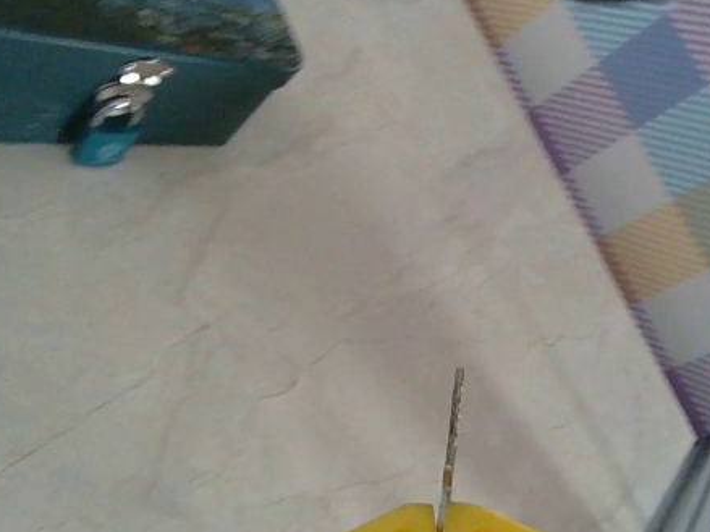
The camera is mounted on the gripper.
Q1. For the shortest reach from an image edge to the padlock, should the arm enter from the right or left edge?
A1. Left

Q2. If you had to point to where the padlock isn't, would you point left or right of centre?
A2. Right

